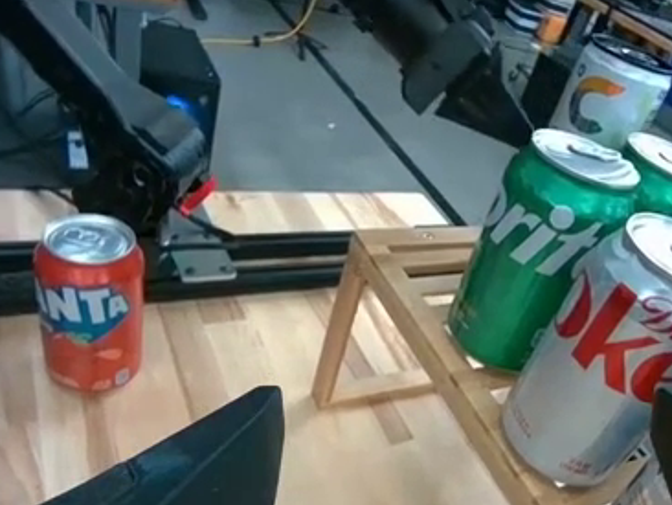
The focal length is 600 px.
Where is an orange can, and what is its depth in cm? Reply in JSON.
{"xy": [90, 263], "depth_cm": 37.0}
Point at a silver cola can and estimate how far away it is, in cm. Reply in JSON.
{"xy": [649, 314], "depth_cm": 22.1}
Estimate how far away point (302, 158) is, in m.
2.512
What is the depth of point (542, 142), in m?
0.279
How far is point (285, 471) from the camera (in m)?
0.438
